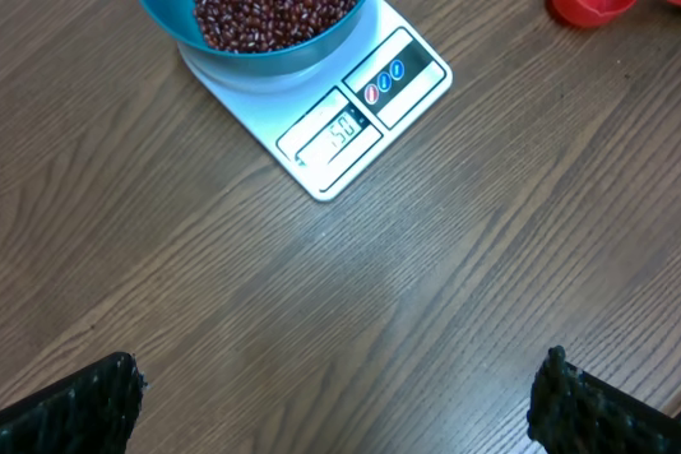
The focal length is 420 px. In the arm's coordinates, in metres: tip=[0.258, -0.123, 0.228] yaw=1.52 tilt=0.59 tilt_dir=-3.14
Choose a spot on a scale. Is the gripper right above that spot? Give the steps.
Scale: at (324, 114)
Going straight down, the gripper lands at: (350, 313)
Offset right in the image ≈ -0.021 m
Offset up in the image ≈ 0.156 m
Image right, in the arm's axes = (cos(yaw), sin(yaw)) = (cos(1.52), sin(1.52)) = (0.051, 0.999)
Image up, in the arm's axes = (-sin(yaw), cos(yaw)) = (-0.999, 0.051)
Move = offset right × image right + offset up × image up = -0.021 × (0.051, 0.999) + 0.156 × (-0.999, 0.051) = (-0.157, -0.013) m
Goal = tip + move = (0.258, -0.123) + (-0.157, -0.013) = (0.101, -0.136) m
Length of the move = √((-0.157)² + (-0.013)²) = 0.158 m
Lined up (within 0.02 m)? 0.158 ≥ 0.02, so no
